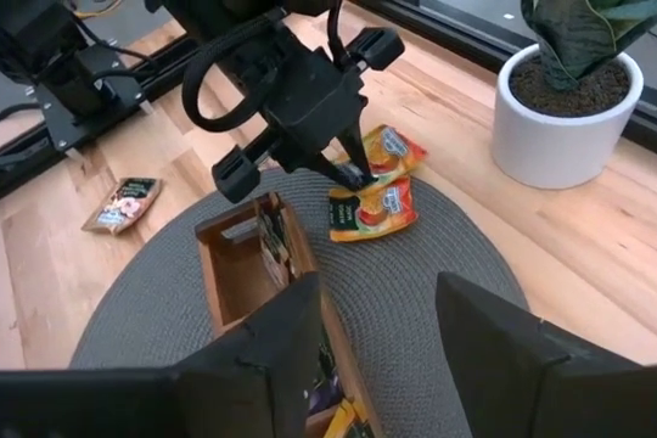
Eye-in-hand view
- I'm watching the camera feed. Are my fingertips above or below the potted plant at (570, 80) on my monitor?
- Below.
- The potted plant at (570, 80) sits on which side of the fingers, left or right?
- Right.
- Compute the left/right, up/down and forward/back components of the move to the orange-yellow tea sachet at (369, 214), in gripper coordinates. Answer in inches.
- Right: 0.4 in; down: 2.3 in; forward: 8.8 in.
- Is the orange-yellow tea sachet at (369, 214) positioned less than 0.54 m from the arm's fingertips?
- Yes.
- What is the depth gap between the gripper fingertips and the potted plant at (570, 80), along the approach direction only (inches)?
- About 7.7 in.
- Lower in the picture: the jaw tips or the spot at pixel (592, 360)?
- The spot at pixel (592, 360).
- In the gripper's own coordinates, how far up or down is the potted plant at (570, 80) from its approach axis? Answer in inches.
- Up: 2.0 in.
